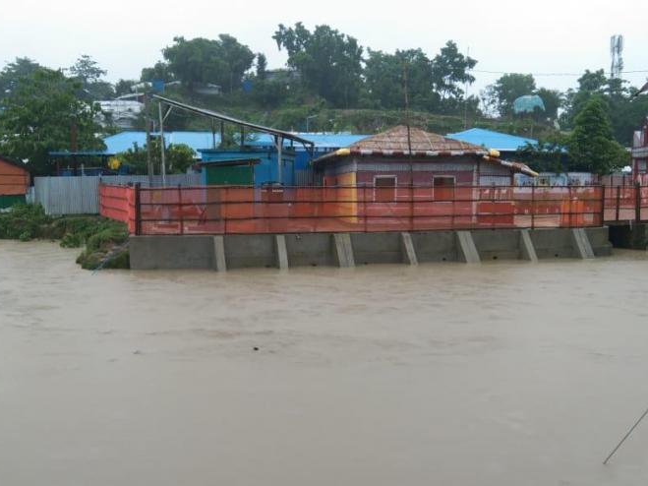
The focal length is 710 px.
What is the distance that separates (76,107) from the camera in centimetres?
3404

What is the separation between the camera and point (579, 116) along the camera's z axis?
3741 cm

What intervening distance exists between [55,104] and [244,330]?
26.5m

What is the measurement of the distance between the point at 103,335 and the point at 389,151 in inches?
609

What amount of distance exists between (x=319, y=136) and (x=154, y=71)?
116 ft

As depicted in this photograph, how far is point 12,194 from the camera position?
3208cm

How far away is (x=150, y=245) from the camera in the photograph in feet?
56.3

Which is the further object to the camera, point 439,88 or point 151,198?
point 439,88

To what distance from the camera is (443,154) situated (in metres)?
24.1

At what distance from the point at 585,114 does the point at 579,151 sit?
1.88 m

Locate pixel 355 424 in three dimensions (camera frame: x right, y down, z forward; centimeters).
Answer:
(28, 161, 629)

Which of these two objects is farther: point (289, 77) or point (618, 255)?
point (289, 77)

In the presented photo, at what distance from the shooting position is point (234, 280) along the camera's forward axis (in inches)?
618

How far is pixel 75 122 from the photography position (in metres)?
33.6

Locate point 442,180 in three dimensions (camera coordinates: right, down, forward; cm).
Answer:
(417, -219, 2485)

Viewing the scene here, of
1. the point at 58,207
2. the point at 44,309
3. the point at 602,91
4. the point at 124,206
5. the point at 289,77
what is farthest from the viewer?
the point at 289,77

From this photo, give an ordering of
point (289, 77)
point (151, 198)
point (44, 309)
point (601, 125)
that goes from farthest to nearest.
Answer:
point (289, 77) > point (601, 125) > point (151, 198) > point (44, 309)

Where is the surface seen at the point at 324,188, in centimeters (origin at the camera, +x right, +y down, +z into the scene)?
(2, -145, 1874)

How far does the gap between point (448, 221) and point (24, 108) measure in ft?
72.8

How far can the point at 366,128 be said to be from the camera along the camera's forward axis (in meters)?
60.7

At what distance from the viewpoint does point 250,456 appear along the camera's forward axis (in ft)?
18.3

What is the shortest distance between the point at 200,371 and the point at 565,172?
33.2 meters

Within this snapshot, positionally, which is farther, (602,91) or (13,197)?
(602,91)
